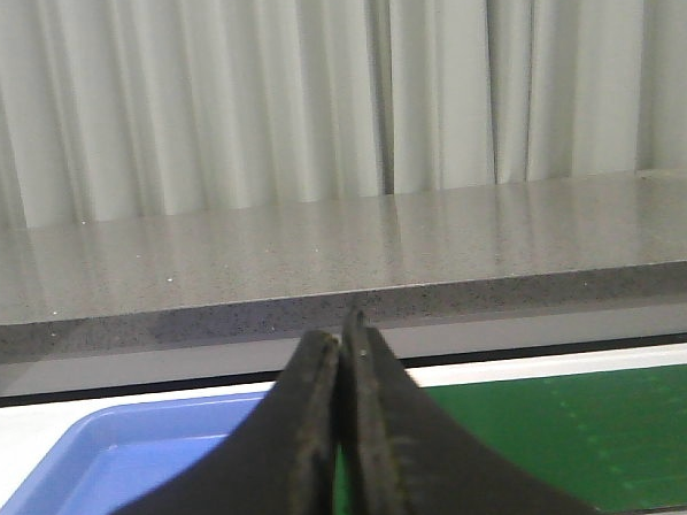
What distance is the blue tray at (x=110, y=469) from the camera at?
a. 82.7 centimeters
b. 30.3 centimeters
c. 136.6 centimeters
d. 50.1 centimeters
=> d.
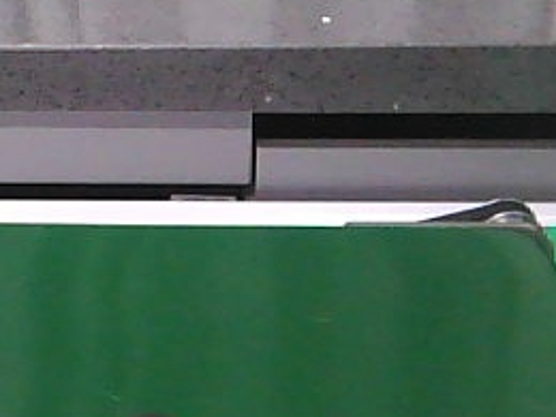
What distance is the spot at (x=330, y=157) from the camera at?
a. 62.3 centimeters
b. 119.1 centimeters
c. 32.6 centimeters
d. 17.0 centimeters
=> a.
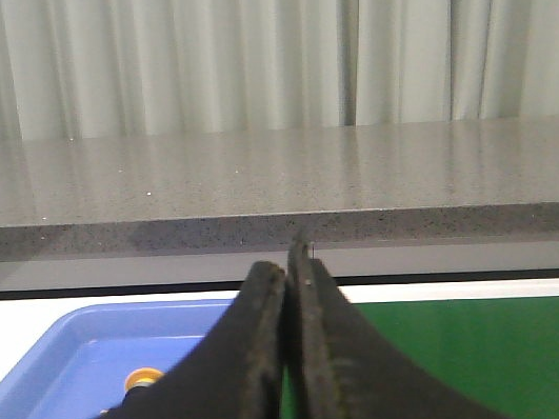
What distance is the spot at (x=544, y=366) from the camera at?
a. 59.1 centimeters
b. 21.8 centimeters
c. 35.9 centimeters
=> c.
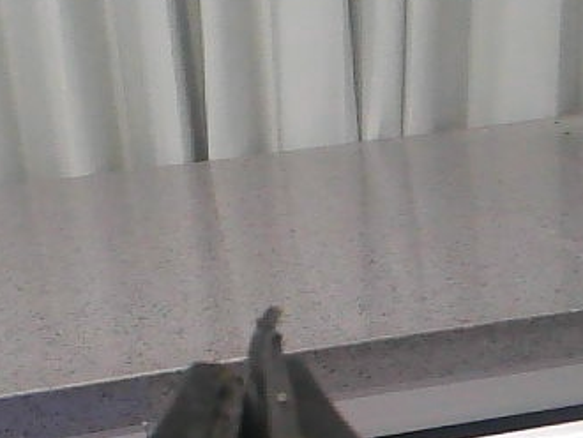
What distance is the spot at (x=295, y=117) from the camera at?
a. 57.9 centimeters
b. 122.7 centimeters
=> b.
